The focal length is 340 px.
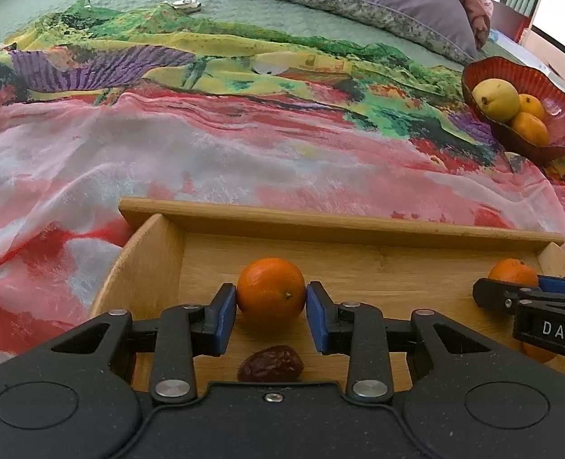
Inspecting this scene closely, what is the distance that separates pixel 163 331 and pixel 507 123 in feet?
1.613

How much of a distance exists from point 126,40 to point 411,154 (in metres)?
0.389

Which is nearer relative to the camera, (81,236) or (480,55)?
(81,236)

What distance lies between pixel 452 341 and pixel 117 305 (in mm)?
135

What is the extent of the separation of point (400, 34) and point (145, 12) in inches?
20.70

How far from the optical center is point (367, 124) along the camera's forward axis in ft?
1.076

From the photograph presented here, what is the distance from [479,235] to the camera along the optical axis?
219 millimetres

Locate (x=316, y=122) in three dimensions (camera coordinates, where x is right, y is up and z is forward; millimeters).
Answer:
(33, 100, 306)

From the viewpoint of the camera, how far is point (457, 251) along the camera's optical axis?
0.741 ft

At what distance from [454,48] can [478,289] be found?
0.633 m

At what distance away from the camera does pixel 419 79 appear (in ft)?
1.411

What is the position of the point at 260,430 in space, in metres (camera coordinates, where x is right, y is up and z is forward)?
(-0.004, -0.035, 0.051)

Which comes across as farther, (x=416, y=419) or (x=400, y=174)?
(x=400, y=174)

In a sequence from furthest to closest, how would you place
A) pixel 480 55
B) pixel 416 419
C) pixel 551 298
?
1. pixel 480 55
2. pixel 551 298
3. pixel 416 419

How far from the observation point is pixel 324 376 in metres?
0.161

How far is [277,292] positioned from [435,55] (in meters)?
0.665

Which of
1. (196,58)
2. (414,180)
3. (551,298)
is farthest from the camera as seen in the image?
(196,58)

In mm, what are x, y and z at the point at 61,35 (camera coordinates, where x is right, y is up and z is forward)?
(-374, 322, 405)

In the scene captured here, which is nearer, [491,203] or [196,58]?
[491,203]

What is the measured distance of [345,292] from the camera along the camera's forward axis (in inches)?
7.61

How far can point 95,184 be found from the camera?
206 mm

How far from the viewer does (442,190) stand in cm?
28.2

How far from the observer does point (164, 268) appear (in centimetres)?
17.5
